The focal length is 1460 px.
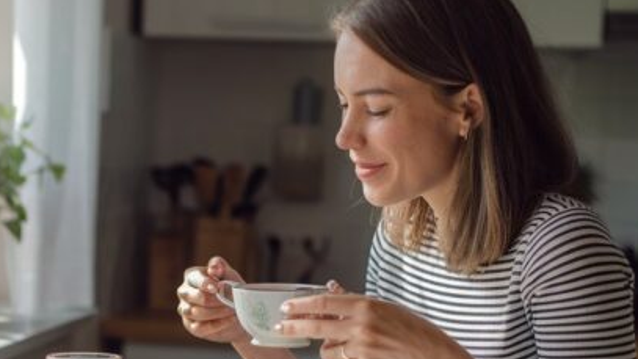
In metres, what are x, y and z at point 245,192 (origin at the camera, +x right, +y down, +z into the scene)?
(-0.18, 0.03, 3.48)

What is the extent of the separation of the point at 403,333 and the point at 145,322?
5.80 ft

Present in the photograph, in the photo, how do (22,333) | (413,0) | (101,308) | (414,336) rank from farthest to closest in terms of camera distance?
(101,308) → (22,333) → (413,0) → (414,336)

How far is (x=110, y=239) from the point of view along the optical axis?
10.4 ft

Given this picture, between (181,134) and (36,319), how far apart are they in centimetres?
113

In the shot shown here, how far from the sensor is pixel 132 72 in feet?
11.0

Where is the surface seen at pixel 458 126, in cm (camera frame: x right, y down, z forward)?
(15, -6, 160)

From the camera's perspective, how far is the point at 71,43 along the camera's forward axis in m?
2.74

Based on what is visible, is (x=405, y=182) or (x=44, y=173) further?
(x=44, y=173)

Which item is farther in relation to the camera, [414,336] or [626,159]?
[626,159]

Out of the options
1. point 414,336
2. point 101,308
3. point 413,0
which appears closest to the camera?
point 414,336

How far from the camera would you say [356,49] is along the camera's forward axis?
62.1 inches

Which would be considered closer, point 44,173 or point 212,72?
point 44,173

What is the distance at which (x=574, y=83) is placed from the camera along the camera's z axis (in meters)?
3.52

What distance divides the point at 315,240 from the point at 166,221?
373 mm

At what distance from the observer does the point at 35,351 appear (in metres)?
2.56

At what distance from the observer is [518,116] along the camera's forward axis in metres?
1.60

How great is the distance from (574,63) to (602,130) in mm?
174

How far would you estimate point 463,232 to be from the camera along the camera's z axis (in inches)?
64.7

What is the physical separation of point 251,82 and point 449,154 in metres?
2.03

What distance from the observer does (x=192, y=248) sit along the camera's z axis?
340 centimetres

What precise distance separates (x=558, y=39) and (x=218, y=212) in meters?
0.86

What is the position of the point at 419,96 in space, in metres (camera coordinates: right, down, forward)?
(0.11, -0.09, 1.57)
